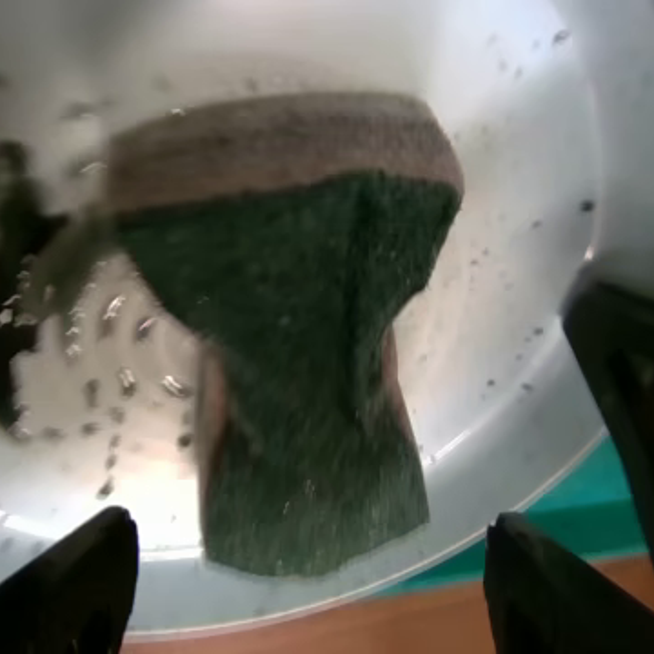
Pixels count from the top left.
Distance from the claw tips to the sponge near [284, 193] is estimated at 55 millimetres.
